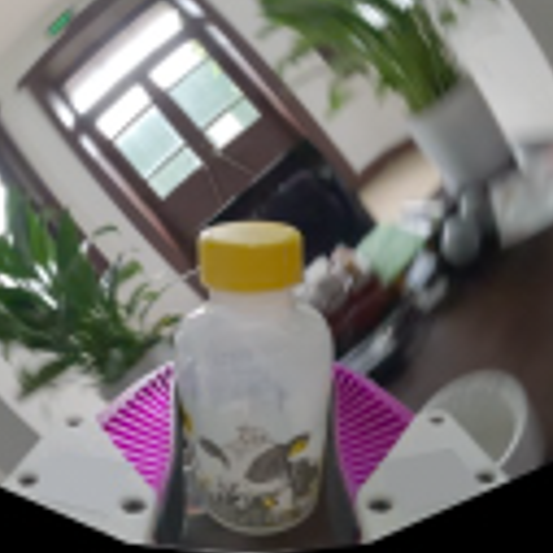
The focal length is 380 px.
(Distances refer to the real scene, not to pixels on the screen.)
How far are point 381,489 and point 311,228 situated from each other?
0.933 metres

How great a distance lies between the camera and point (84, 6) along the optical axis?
2.494 metres

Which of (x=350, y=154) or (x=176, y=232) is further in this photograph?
(x=176, y=232)

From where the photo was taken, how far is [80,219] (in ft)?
10.314

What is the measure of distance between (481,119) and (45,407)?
1.495 metres

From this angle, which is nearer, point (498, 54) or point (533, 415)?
point (533, 415)

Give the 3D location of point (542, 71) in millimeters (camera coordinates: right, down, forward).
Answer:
(912, -619, 889)

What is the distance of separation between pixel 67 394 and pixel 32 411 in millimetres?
225

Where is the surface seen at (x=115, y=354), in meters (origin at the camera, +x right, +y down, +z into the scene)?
(-0.236, 0.125, 0.528)

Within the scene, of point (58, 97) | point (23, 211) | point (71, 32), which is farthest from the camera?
point (58, 97)

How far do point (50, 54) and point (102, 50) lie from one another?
1.823 ft

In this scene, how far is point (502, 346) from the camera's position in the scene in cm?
32.8

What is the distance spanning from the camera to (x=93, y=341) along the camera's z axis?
0.549 metres

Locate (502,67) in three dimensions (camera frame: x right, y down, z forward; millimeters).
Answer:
(850, -707, 1044)

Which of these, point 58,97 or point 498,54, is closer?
point 498,54

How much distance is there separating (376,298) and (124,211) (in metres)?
3.223

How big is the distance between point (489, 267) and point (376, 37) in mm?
396

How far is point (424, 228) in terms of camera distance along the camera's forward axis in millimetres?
523

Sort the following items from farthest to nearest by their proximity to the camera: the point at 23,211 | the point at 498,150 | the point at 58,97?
the point at 58,97 → the point at 498,150 → the point at 23,211

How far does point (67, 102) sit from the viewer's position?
3018 millimetres

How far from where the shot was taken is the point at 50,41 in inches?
100.96

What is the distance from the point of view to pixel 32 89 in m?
2.705

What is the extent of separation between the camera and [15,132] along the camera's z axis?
109.81 inches
